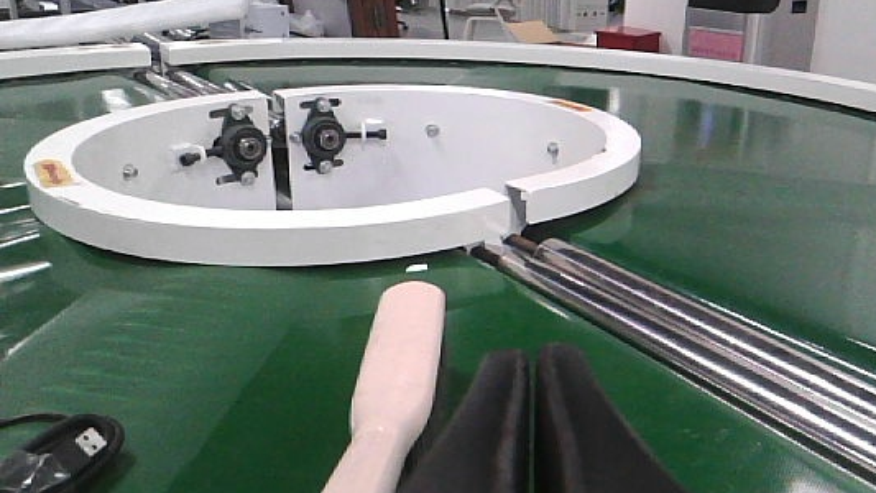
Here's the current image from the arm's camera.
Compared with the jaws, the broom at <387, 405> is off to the left.
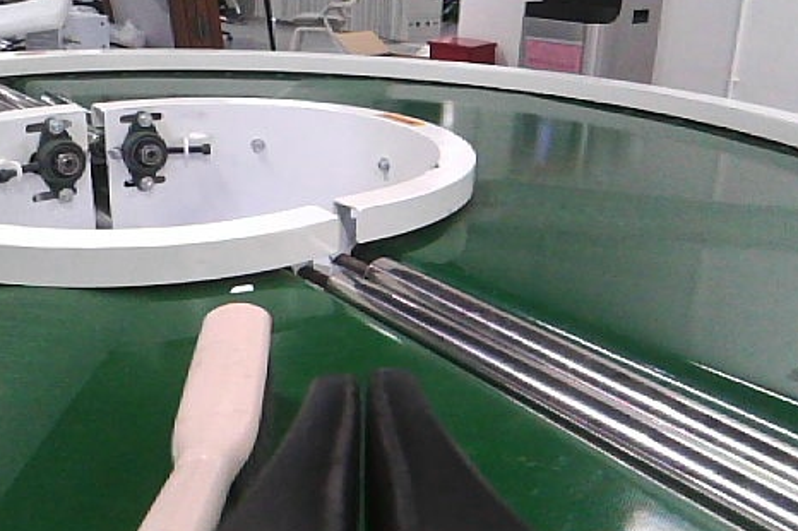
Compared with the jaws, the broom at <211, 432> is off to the left.
